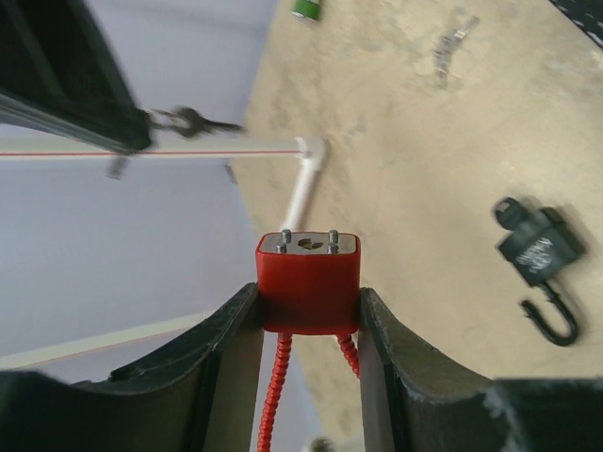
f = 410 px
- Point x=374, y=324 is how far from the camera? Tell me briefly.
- 10.3 centimetres, roughly.
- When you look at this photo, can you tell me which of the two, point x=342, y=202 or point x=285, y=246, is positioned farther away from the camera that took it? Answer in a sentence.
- Point x=342, y=202 is farther.
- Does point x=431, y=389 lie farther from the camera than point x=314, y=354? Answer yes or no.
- No.
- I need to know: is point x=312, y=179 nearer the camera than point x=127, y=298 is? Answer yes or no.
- Yes.
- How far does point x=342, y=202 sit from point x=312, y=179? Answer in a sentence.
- I'd say 7.5 centimetres.
